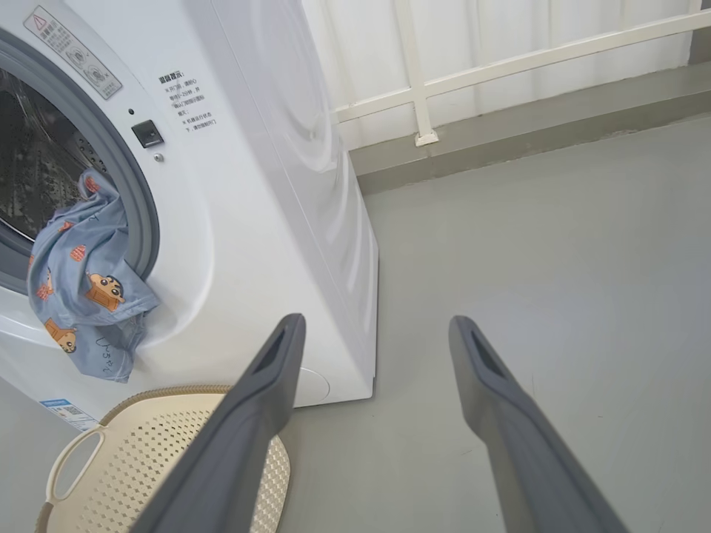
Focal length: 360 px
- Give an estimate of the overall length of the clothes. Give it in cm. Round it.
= 23
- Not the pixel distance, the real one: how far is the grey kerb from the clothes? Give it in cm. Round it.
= 99
